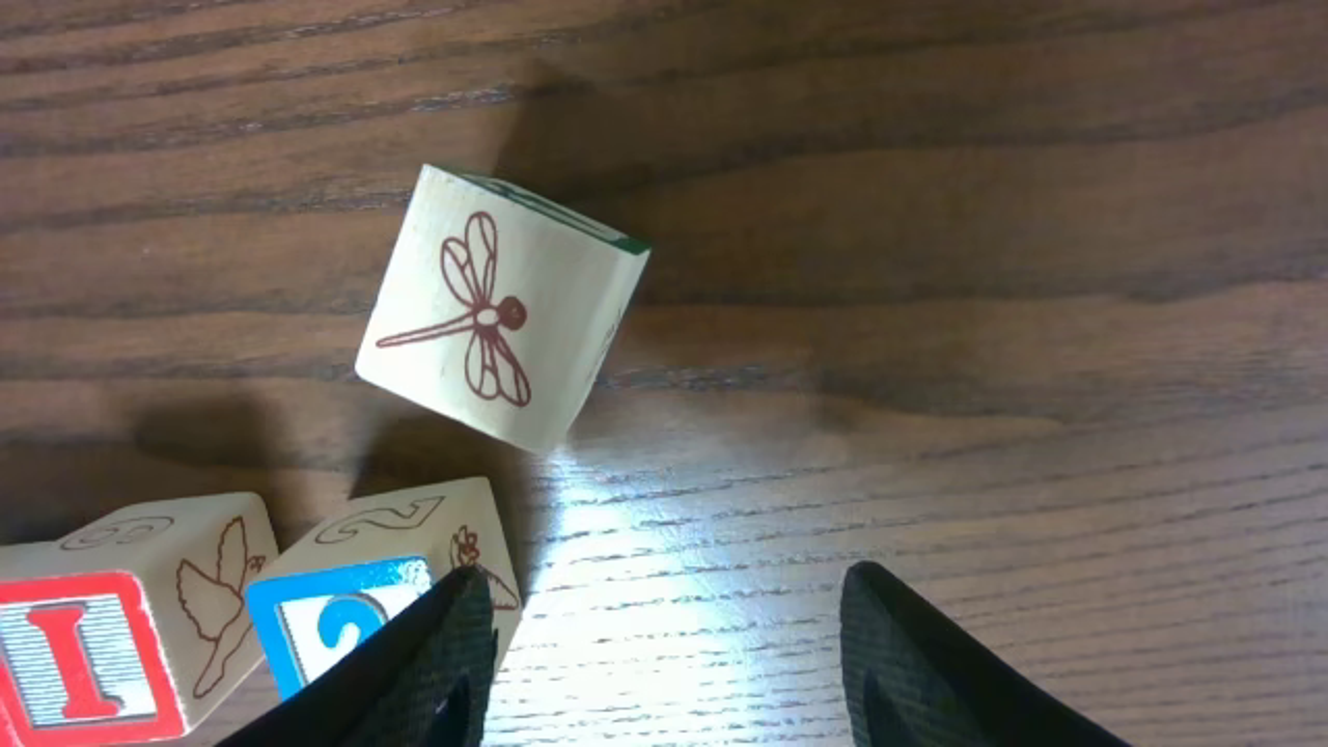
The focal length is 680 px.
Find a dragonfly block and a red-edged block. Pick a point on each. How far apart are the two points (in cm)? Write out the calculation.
Dragonfly block: pixel (370, 559), depth ≈ 9.8 cm
Red-edged block: pixel (71, 613), depth ≈ 10.1 cm
Offset in the image plane ≈ 4.8 cm
Depth offset = 10.1 − 9.8 = 0.3 cm
Total distance = √(offset in the image plane² + depth offset²) = √(4.8² + 0.3²) = 4.8 cm
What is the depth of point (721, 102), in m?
0.107
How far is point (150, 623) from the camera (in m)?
0.101
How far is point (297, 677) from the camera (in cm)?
10.0
